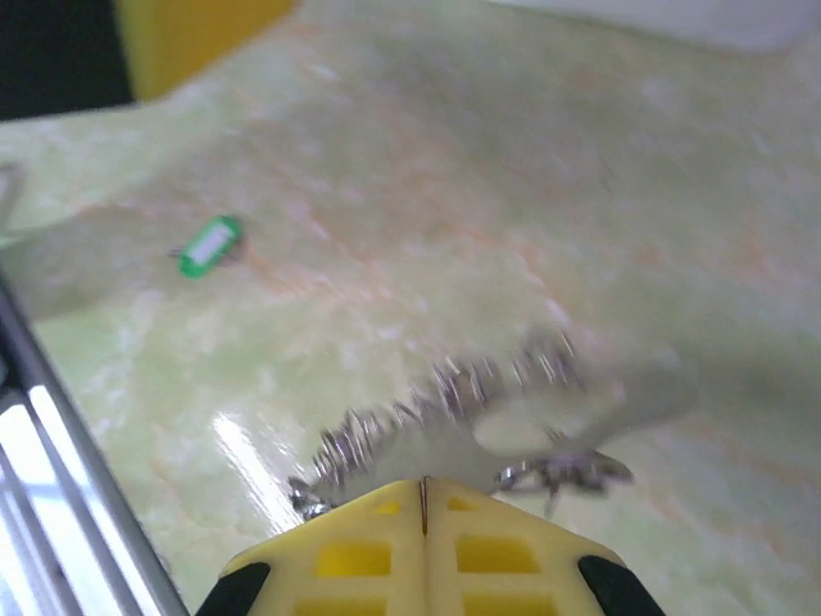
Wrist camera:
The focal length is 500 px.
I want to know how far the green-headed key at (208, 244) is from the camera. 13 in.
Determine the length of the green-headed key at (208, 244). 2 in.
